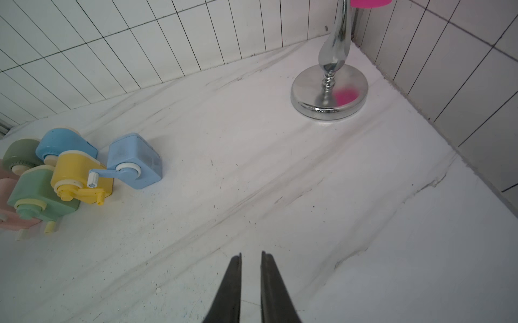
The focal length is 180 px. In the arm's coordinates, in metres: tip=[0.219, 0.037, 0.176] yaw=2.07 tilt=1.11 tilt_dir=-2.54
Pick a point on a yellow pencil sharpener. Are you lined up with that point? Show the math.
Yellow pencil sharpener: pixel (74, 164)
Going straight down, the gripper lands at: (279, 288)
Offset right in the picture: about -0.329 m
Offset up in the picture: about 0.163 m
Picture right, in the arm's axes = (cos(yaw), sin(yaw)) = (cos(2.07), sin(2.07)) = (-0.479, 0.878)
Picture up, in the arm's axes = (-sin(yaw), cos(yaw)) = (-0.878, -0.479)
Move = offset right * picture right + offset up * picture up = -0.329 * (-0.479, 0.878) + 0.163 * (-0.878, -0.479) = (0.014, -0.367) m
Goal = tip + move = (0.219, 0.037) + (0.014, -0.367) = (0.233, -0.330) m
Distance to move = sqrt(0.014^2 + (-0.367)^2) = 0.367 m
Lined up (within 0.02 m)? 0.367 >= 0.02, so no
